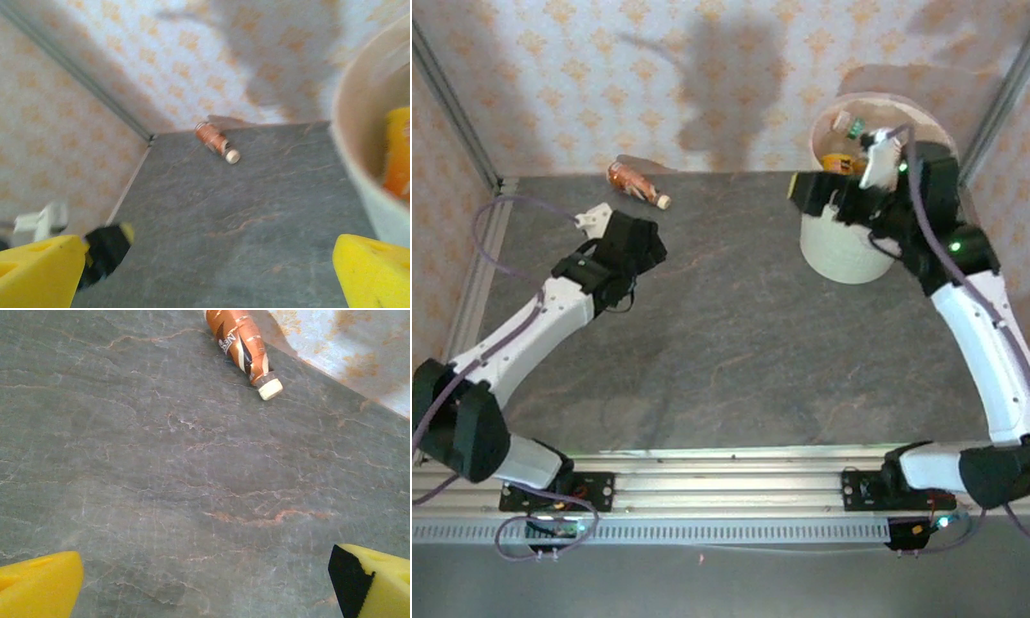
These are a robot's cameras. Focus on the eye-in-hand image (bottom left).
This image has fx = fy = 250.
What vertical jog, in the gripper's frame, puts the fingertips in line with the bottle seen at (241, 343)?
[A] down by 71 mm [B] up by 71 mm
B
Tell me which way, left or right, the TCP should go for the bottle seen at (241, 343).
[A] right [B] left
A
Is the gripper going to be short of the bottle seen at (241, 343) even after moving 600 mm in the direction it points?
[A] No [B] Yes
A
